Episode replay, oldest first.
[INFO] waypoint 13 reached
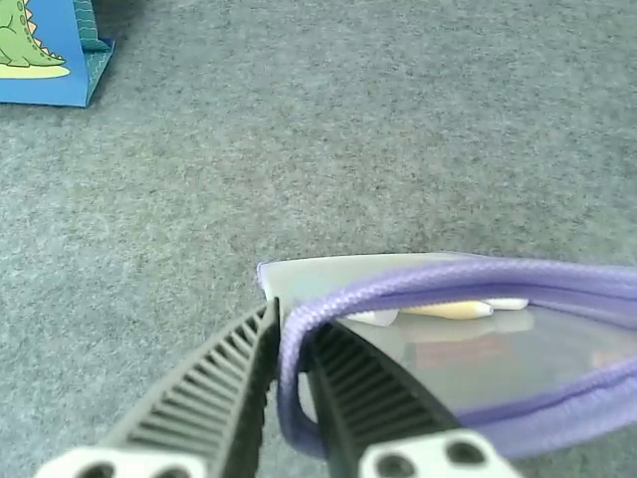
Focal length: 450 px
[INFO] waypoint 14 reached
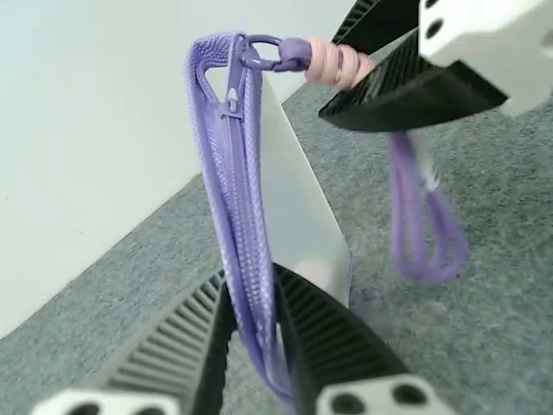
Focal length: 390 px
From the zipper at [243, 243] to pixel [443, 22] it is 7.9 centimeters.
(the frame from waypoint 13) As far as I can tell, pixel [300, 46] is 40.9 centimeters from the camera.
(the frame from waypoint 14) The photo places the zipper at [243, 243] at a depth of 11.7 centimeters.
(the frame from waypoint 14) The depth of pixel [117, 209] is 50.9 centimeters.
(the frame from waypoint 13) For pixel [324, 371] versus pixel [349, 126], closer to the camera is pixel [324, 371].
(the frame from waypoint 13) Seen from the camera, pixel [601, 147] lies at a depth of 34.9 centimeters.
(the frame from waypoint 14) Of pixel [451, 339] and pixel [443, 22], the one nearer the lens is pixel [443, 22].
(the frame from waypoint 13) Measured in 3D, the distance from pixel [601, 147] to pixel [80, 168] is 41.0 centimeters.
